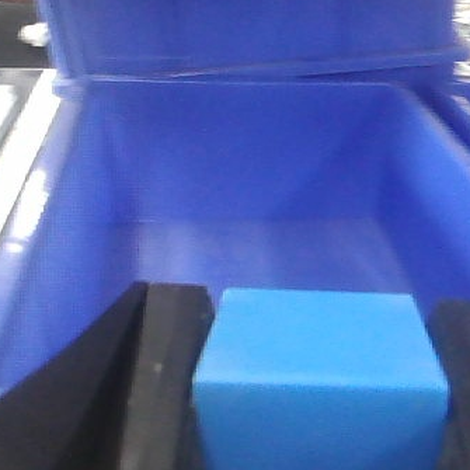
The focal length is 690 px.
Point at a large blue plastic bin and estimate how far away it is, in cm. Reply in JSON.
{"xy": [295, 185], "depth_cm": 78.0}
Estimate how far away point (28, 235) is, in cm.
43.2
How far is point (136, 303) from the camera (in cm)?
10.9
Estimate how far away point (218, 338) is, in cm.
10.2
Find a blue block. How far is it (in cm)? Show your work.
Location: (323, 393)
Edge pixels: (201, 425), (442, 425)
Span in the image = 442 - 201 = 241 px
Real span: about 3.2 cm
Depth = focal length * real span / span in the image = 690 * 3.2 / 241 = 9.2 cm
